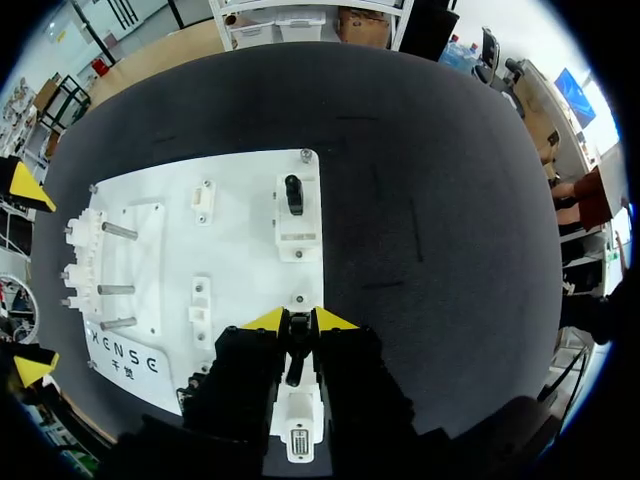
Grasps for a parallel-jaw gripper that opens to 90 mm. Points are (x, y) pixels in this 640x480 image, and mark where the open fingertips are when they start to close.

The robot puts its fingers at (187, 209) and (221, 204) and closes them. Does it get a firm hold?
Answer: Yes

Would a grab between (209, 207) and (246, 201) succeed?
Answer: No

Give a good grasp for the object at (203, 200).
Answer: [[188, 199], [223, 199]]

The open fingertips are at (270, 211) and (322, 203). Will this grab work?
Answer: Yes

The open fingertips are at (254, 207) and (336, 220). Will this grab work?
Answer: Yes

